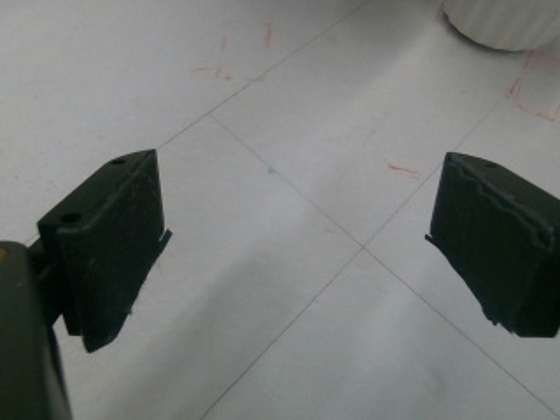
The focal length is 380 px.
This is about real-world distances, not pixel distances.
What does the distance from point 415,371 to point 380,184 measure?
75 millimetres

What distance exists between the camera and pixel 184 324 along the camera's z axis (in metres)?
0.133

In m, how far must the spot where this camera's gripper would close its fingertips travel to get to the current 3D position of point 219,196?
0.057

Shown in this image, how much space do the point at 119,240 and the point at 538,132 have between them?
0.189 metres

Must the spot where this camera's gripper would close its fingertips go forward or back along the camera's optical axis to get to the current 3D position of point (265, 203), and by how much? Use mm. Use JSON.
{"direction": "forward", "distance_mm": 49}

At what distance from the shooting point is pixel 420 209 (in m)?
0.159

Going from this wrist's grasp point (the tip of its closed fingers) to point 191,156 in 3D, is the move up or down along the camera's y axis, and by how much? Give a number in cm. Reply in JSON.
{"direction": "up", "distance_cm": 1.9}

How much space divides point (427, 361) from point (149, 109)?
157mm

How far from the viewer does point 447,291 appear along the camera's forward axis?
14.4cm

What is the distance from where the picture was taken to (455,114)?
0.183 metres

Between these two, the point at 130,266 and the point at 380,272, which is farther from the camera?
the point at 380,272

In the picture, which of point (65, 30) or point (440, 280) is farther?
point (65, 30)

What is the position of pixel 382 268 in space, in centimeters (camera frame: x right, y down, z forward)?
(3.9, 2.2, 14.7)

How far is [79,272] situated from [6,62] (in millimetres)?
172

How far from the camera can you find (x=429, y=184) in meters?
0.165

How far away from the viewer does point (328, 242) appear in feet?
0.494

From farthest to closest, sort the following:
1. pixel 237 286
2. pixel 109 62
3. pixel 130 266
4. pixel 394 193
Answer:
pixel 109 62
pixel 394 193
pixel 237 286
pixel 130 266

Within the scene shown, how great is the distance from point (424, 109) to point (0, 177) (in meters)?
0.192

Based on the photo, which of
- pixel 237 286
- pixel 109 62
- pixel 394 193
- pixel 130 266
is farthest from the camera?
pixel 109 62

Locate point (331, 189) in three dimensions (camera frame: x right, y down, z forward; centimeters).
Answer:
(2.2, -0.9, 16.2)

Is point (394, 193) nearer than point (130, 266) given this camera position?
No

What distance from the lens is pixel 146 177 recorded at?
98mm

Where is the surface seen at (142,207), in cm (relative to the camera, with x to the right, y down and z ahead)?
(-3.5, -0.1, 9.6)

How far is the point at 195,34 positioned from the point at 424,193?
0.142 m

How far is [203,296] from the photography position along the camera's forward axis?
0.453 feet

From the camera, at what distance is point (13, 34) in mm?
195

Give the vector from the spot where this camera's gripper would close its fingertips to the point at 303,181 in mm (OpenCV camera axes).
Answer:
(7, -8, 55)
